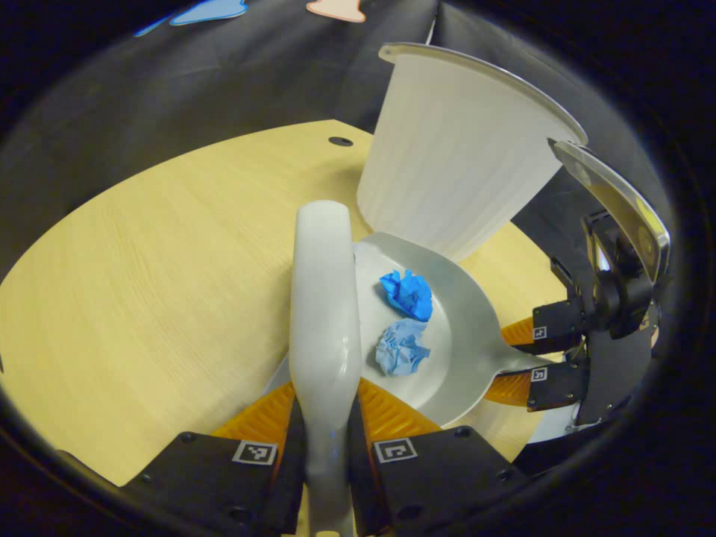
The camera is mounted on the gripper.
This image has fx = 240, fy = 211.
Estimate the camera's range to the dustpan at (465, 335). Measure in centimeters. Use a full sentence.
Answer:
The dustpan at (465, 335) sits 23.8 cm from the camera.
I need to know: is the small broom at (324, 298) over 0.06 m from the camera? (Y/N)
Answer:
Y.
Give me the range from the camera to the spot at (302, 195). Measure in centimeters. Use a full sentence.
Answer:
The range from the camera to the spot at (302, 195) is 32.9 cm.
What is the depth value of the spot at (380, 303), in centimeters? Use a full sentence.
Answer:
From the viewpoint of this photo, the spot at (380, 303) is 25.0 cm away.
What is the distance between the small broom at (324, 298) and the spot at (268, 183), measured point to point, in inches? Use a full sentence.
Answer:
The spot at (268, 183) lies at a distance from the small broom at (324, 298) of about 11.7 in.
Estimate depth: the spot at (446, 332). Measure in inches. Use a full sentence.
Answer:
Relative to the camera, the spot at (446, 332) sits at a depth of 9.9 in.
